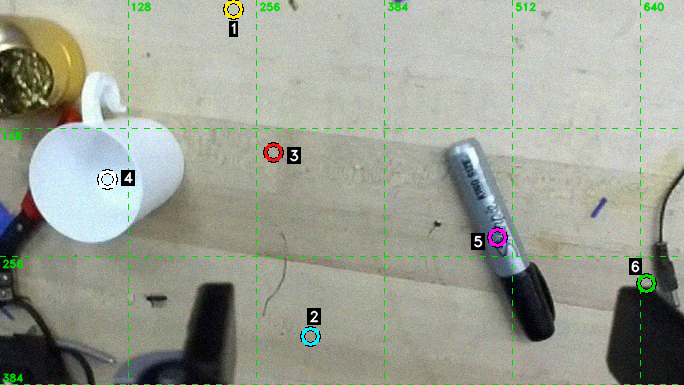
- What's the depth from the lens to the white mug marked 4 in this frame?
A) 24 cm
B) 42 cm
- B
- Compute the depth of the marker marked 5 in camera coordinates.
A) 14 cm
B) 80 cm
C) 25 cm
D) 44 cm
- D
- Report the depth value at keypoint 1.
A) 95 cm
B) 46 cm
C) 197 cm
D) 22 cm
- B
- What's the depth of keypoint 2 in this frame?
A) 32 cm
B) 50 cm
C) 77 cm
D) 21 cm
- B
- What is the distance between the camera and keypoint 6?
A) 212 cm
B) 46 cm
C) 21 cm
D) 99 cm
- B
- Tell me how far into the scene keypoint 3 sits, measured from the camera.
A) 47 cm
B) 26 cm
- A
